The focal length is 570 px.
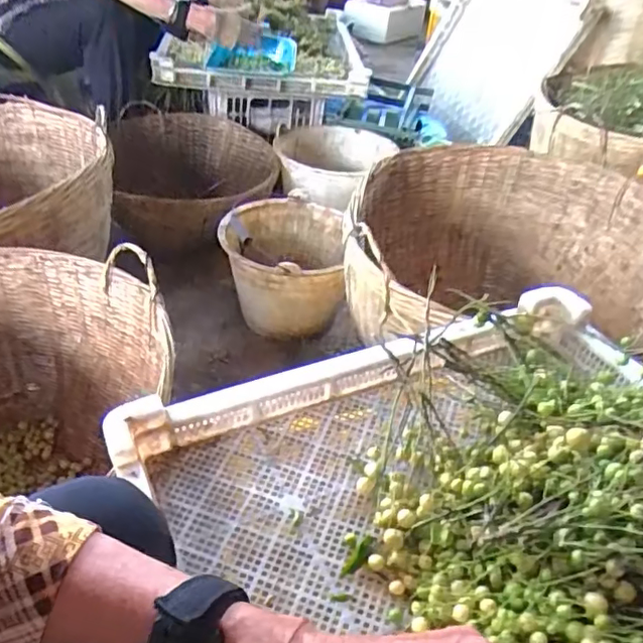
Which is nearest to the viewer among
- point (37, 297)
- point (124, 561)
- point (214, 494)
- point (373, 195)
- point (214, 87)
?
point (124, 561)

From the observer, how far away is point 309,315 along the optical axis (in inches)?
49.46

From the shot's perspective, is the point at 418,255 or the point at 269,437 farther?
the point at 418,255

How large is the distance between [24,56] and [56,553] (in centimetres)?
182.0

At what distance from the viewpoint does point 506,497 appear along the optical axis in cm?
49.1

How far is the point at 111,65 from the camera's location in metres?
1.636

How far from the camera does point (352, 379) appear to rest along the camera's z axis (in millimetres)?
691

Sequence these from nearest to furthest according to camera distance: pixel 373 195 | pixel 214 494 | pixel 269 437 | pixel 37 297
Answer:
pixel 214 494, pixel 269 437, pixel 37 297, pixel 373 195

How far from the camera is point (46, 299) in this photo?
94.4cm

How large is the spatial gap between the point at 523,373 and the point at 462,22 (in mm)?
2210

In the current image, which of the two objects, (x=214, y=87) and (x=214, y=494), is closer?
(x=214, y=494)

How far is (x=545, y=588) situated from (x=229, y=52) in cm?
162.7

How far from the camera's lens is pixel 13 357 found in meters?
1.006

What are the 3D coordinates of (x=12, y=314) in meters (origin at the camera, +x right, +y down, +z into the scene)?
(-0.532, -0.009, 0.961)

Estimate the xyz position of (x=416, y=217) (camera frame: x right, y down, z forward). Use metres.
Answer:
(0.210, -0.226, 1.340)

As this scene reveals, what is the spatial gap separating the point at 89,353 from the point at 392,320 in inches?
20.63

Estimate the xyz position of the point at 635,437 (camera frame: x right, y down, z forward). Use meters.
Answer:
(0.270, 0.103, 0.499)

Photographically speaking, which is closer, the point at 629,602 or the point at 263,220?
the point at 629,602

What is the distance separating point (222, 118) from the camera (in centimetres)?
175.0

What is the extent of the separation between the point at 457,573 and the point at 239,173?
1.530 m

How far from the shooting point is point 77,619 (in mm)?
269

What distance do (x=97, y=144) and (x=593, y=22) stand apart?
5.162ft

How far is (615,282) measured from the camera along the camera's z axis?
1.261m
